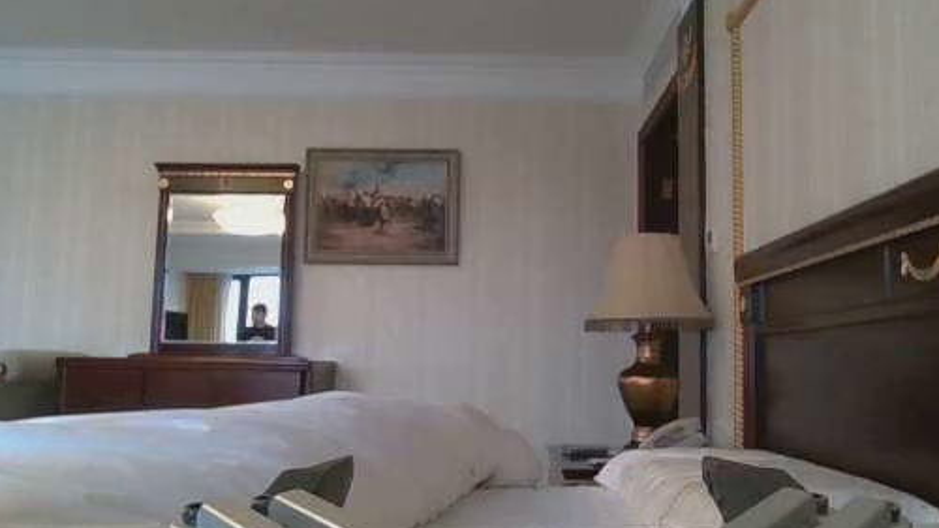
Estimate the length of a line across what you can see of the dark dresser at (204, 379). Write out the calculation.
True size ≈ 120.9 cm
Endpoints: (60, 386), (335, 373)
Apparent size = √((335 − 60)² + (386 − 373)²) = 275 px
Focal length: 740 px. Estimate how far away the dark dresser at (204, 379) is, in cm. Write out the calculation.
Distance from the camera = focal length × true size ÷ apparent size = 740 × 120.9 ÷ 275 = 325.3 cm
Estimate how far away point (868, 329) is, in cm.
136.5
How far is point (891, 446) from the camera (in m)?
1.28
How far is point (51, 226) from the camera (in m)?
3.78
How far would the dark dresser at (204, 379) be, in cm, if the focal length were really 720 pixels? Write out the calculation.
Distance from the camera = focal length × true size ÷ apparent size = 720 × 120.9 ÷ 275 = 316.5 cm
